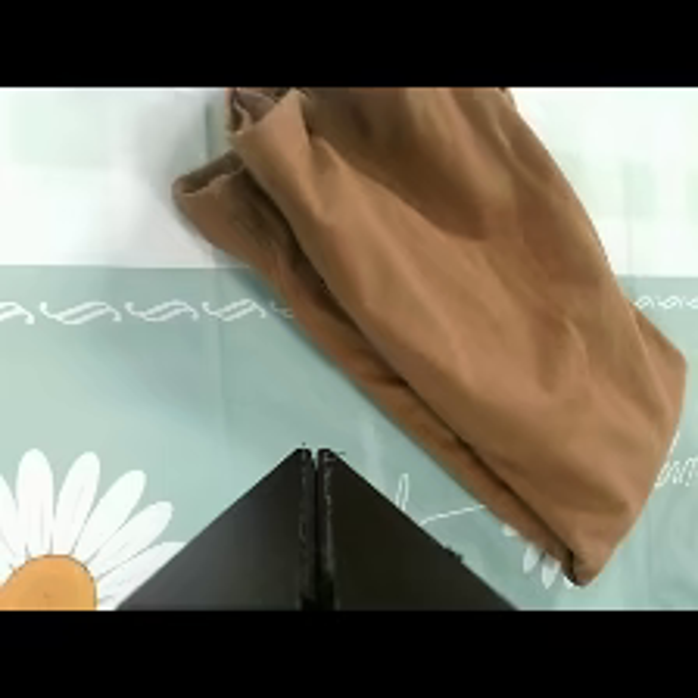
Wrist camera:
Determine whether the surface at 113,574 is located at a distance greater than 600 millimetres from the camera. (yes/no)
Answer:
No.
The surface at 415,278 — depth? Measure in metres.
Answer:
~0.36 metres.
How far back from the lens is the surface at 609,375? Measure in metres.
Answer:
~0.43 metres.
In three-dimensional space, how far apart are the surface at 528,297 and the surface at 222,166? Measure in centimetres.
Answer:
~18 centimetres.
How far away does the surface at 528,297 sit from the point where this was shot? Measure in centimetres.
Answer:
~41 centimetres.
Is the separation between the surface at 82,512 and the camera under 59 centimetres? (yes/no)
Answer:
Yes.
